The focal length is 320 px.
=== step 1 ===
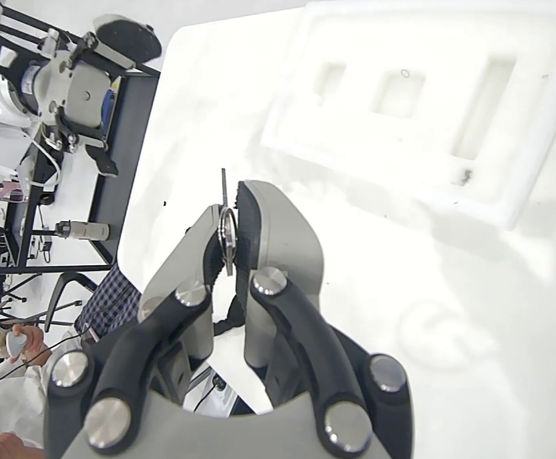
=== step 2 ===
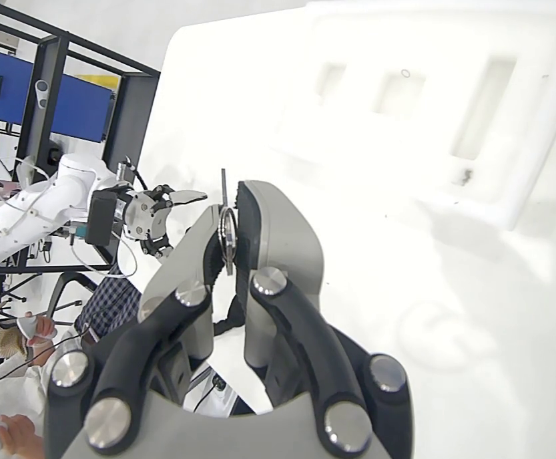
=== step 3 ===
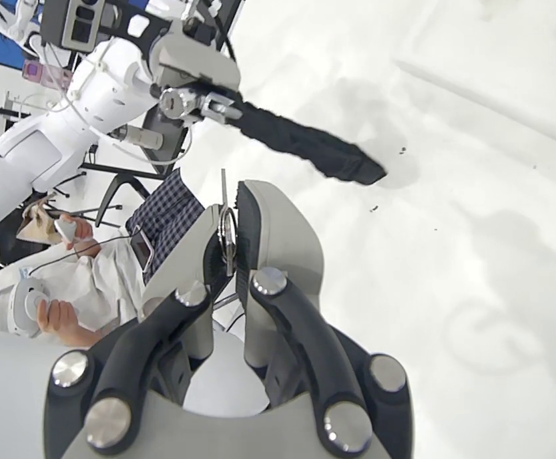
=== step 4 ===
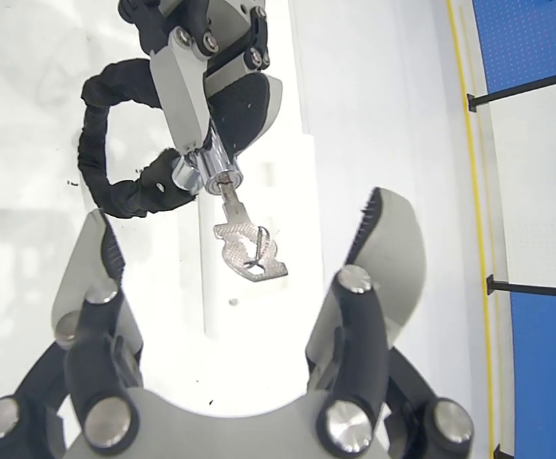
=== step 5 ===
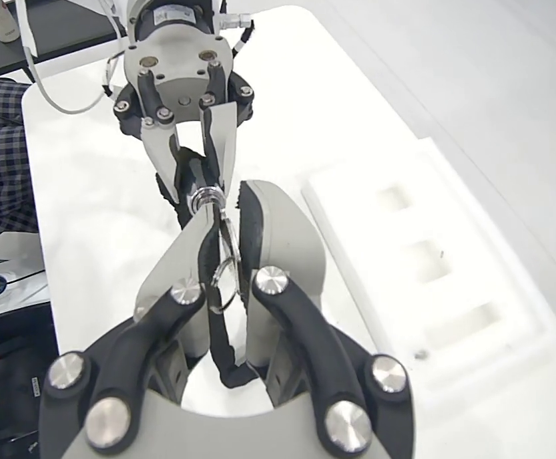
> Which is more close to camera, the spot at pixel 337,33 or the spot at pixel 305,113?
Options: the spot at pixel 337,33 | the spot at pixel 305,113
the spot at pixel 305,113
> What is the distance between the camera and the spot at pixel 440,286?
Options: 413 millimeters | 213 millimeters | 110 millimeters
413 millimeters
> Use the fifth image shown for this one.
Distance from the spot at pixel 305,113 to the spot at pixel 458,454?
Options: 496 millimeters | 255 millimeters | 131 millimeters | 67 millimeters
496 millimeters
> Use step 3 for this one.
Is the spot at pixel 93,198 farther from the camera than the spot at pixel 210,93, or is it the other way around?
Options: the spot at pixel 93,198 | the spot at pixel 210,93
the spot at pixel 93,198
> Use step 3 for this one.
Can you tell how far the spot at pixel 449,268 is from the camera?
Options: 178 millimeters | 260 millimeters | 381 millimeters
381 millimeters
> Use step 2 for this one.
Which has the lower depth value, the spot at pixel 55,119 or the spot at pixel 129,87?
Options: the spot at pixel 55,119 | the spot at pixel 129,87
the spot at pixel 129,87
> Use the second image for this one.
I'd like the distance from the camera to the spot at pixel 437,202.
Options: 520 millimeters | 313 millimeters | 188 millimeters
313 millimeters
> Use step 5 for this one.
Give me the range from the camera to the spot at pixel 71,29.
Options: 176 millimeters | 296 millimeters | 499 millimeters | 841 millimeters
841 millimeters
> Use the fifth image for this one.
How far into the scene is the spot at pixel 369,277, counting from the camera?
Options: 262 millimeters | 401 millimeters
401 millimeters
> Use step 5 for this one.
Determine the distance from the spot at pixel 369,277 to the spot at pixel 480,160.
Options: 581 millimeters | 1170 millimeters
1170 millimeters
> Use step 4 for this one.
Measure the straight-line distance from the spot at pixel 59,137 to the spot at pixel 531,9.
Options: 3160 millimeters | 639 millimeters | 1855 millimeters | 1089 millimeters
3160 millimeters
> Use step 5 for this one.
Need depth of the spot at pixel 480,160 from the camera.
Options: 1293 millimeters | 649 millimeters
1293 millimeters
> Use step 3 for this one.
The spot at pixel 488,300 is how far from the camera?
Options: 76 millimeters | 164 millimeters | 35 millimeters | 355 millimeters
355 millimeters
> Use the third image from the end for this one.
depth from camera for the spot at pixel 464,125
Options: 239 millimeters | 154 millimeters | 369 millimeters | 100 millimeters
369 millimeters
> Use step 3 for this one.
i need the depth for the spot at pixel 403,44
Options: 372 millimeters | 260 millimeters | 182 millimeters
372 millimeters
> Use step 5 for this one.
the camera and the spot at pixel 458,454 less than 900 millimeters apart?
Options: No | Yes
Yes
